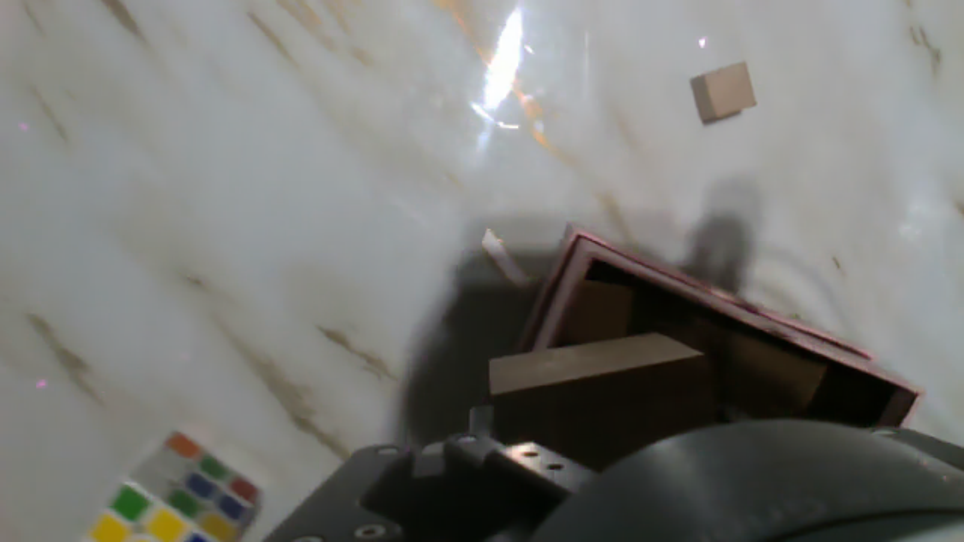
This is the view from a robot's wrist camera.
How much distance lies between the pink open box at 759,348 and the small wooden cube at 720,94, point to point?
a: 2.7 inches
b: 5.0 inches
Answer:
b: 5.0 inches
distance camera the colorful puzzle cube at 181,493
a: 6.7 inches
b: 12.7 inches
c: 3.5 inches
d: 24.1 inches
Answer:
b: 12.7 inches
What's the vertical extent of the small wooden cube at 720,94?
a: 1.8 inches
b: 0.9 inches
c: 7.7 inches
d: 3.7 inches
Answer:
b: 0.9 inches
